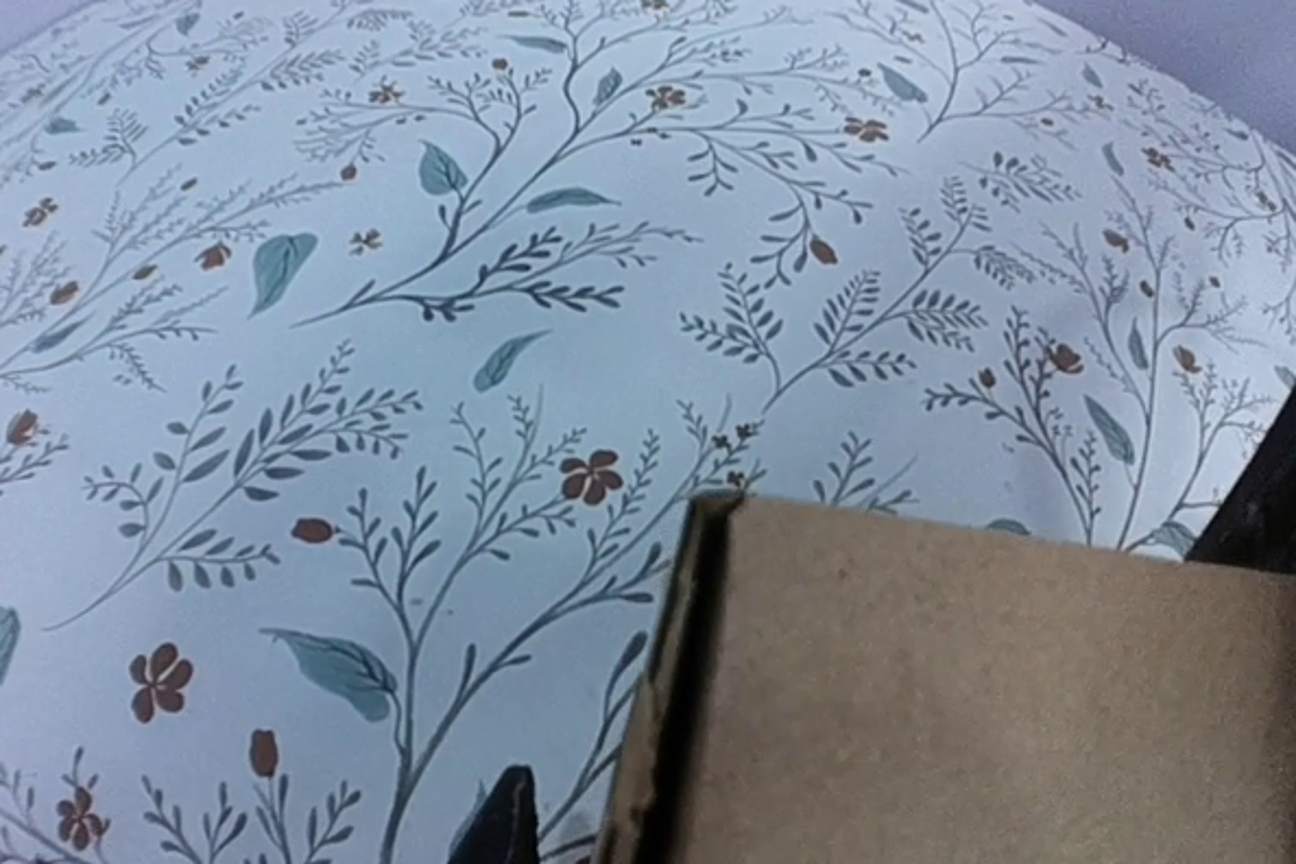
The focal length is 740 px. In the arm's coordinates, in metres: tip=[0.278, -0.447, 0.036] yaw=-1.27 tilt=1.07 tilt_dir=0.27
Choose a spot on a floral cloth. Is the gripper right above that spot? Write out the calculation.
Floral cloth: pixel (400, 247)
Going straight down, the gripper lands at: (607, 823)
Gap right in the picture ≈ -0.060 m
Gap up in the picture ≈ 0.147 m
Picture right, in the arm's axes = (cos(yaw), sin(yaw)) = (cos(-1.27), sin(-1.27)) = (0.296, -0.955)
Picture up, in the arm's axes = (-sin(yaw), cos(yaw)) = (0.955, 0.296)
Move = gap right * picture right + gap up * picture up = -0.060 * (0.296, -0.955) + 0.147 * (0.955, 0.296) = (0.123, 0.101) m
Target = tip + move = (0.278, -0.447) + (0.123, 0.101) = (0.401, -0.346) m
Length of the move = sqrt(0.123^2 + 0.101^2) = 0.159 m
Lined up (within 0.02 m)? 0.159 >= 0.02, so no
